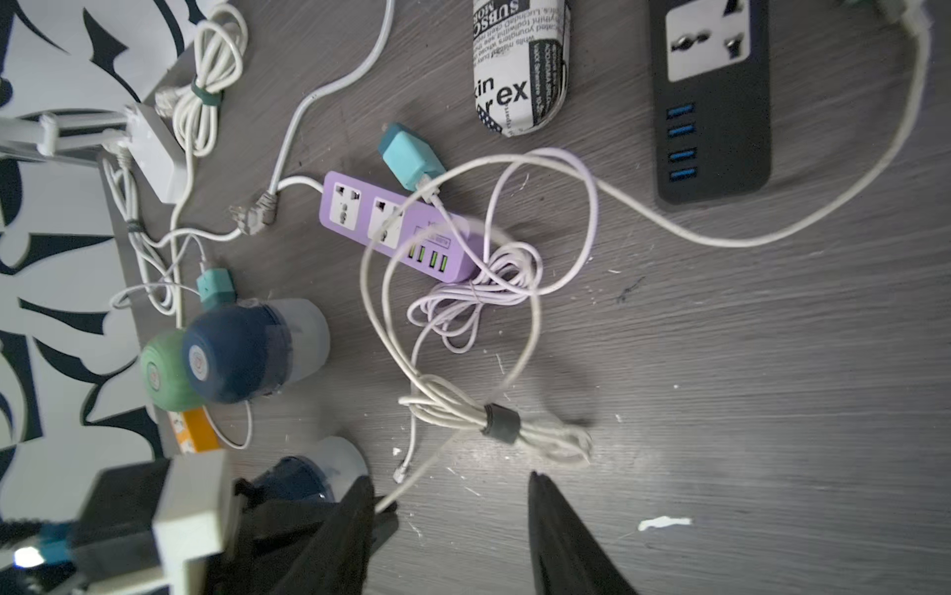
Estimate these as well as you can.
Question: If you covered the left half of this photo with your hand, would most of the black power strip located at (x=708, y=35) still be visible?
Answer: yes

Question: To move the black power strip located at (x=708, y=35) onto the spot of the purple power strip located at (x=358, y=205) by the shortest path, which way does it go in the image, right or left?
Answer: left

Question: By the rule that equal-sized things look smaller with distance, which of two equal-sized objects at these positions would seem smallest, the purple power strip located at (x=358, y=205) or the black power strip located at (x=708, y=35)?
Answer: the purple power strip

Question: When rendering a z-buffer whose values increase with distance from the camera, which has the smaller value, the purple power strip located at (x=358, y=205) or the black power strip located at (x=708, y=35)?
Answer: the black power strip

